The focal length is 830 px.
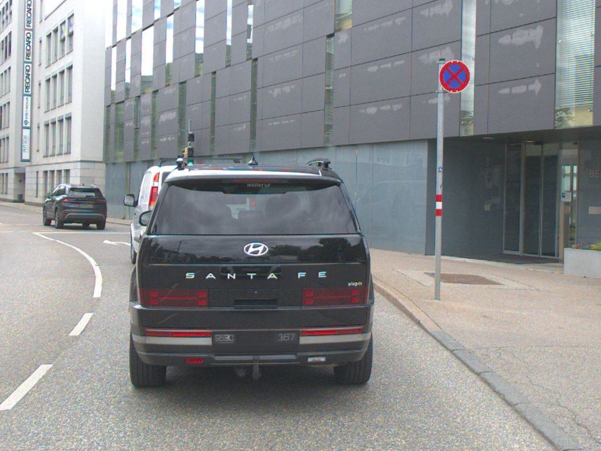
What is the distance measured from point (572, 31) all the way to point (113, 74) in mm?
35369

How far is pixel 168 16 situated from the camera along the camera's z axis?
38.5 m

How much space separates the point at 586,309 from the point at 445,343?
3.07m

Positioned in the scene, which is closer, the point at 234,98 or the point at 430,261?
the point at 430,261

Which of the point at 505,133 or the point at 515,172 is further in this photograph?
the point at 515,172

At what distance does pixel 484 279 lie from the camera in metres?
13.8

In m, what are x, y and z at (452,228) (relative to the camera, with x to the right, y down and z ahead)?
(3.85, 0.07, 21.01)

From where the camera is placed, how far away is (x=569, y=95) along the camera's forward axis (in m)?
16.5

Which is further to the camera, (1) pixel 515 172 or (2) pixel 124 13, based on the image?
(2) pixel 124 13

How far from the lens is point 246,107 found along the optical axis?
99.0 ft

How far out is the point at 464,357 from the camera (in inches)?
303

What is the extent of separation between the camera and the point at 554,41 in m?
16.6

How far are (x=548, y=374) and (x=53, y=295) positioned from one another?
7.68 m

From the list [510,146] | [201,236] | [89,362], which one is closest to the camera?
[201,236]

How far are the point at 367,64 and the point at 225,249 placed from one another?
17.9m

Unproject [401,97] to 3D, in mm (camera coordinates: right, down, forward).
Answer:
(2613, -3179, 21369)

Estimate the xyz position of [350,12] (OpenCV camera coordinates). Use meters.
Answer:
(1.46, -5.92, 23.93)

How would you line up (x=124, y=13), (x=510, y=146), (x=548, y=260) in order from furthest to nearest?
(x=124, y=13) → (x=510, y=146) → (x=548, y=260)

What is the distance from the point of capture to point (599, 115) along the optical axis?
1556 cm

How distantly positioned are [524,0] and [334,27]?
8.14 metres

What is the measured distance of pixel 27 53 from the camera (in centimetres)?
7043

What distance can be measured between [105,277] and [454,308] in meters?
6.76

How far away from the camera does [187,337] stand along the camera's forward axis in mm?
5731
